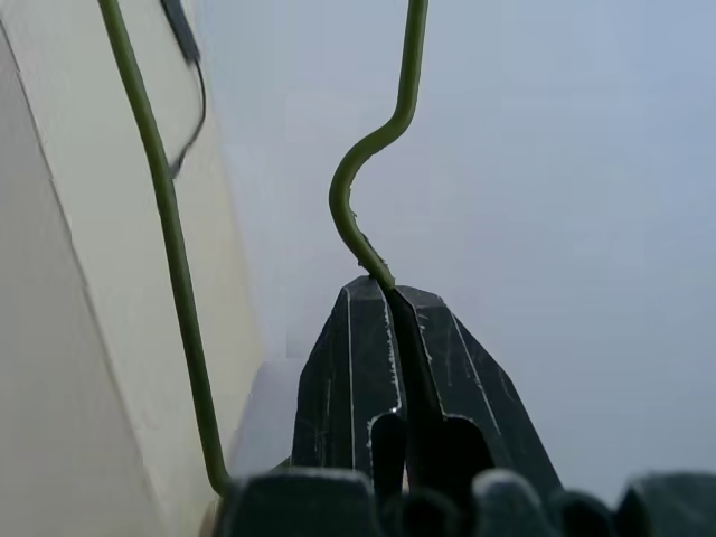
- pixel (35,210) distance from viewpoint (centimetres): 26.6
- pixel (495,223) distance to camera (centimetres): 62.4
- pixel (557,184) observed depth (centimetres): 60.6
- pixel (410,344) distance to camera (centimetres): 7.3
